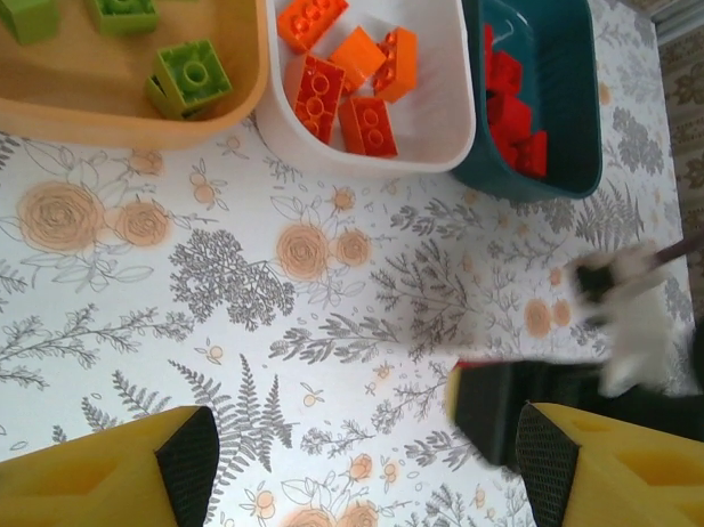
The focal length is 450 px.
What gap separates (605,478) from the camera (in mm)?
61

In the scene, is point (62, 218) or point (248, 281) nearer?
point (62, 218)

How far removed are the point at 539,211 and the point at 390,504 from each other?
1.051 ft

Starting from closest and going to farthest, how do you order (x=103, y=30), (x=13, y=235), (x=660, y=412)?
1. (x=660, y=412)
2. (x=13, y=235)
3. (x=103, y=30)

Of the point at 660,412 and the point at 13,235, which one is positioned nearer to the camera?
the point at 660,412

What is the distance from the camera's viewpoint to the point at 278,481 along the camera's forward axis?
0.949ft

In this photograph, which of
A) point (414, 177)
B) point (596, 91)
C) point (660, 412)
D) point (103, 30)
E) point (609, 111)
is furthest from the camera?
point (609, 111)

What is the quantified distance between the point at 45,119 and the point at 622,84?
67.2cm

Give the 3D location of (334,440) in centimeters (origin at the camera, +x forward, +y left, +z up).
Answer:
(31.3, 1.2, -12.5)

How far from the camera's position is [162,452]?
0.235ft

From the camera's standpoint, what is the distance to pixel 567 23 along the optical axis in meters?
0.457

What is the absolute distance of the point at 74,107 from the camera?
10.02 inches

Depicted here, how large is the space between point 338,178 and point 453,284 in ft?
0.454

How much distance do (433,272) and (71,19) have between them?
0.302 m

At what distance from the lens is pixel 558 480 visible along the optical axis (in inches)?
2.97

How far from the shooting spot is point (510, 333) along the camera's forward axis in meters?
0.419

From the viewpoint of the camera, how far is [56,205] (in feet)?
0.810

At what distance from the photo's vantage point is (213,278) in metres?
0.286

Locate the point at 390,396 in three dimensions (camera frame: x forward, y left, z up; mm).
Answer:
(342, -30, -102)

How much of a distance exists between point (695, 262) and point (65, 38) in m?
0.824

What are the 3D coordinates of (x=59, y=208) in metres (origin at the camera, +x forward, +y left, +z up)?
(0.248, 0.163, 0.031)

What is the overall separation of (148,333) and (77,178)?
98mm

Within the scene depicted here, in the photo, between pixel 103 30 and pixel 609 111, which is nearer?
pixel 103 30
